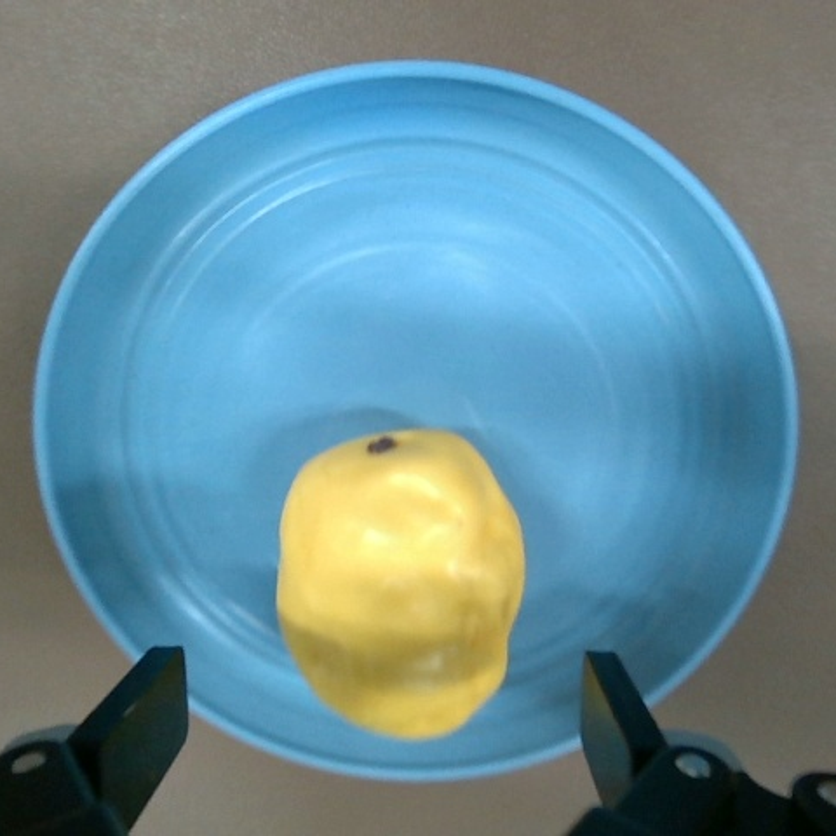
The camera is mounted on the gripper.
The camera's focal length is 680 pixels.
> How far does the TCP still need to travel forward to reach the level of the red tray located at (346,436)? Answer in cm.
not in the image
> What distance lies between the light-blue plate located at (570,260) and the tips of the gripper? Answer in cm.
around 11.3 cm
